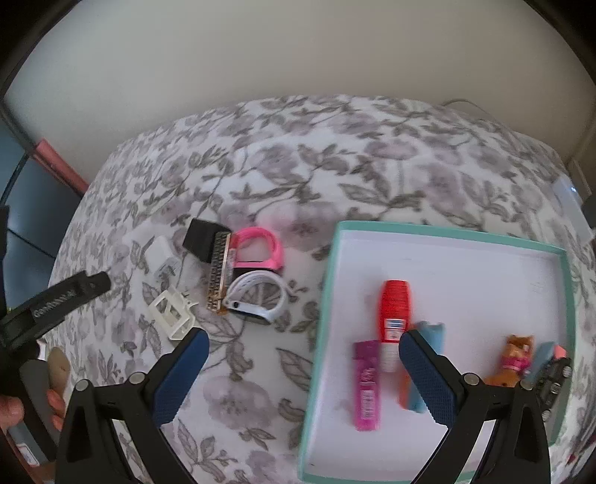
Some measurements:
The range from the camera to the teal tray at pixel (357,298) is 19.7 centimetres.
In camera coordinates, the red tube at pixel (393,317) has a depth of 16.6 centimetres.
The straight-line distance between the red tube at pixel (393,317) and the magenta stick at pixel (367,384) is 5.8 centimetres.
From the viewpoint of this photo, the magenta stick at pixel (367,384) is 15.9 centimetres away.
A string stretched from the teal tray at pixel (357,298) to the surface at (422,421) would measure 13.2 centimetres.
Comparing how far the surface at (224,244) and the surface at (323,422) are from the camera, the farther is the surface at (224,244).
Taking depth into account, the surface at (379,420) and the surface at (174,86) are 70.3 centimetres apart.
